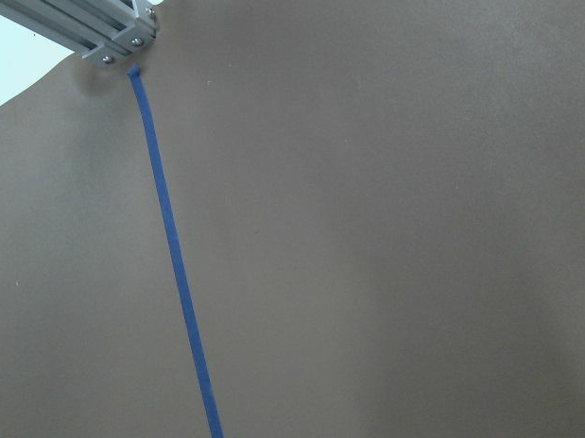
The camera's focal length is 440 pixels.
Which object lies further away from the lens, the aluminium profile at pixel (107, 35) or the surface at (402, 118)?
I'd go with the aluminium profile at pixel (107, 35).
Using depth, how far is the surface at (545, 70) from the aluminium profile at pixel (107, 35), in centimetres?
It comes to 31.7 cm.
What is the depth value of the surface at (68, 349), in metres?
Looks like 0.388 m.
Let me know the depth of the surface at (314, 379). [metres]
Close to 0.296 m.
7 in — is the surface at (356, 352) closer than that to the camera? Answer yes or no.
no
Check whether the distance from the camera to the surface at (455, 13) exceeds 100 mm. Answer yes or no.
yes
